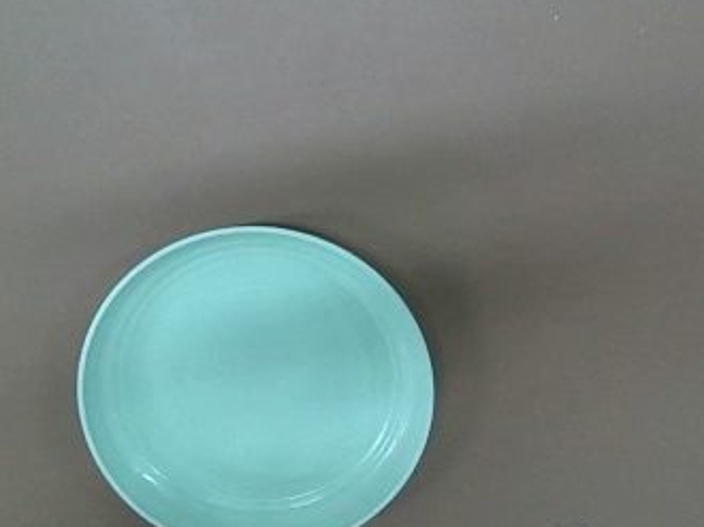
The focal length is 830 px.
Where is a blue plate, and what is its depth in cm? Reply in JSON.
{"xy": [257, 374], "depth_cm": 47.9}
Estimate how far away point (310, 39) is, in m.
0.443
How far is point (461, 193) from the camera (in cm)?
46.6
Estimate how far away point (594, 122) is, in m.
0.461
